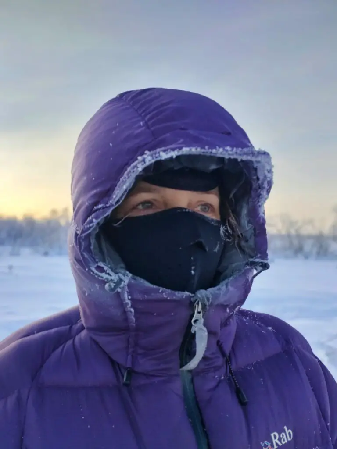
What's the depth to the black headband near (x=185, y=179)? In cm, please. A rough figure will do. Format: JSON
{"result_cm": 72}
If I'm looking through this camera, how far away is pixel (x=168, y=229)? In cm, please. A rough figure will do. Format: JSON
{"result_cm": 71}
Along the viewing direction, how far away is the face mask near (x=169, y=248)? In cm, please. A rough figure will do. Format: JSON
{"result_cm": 71}
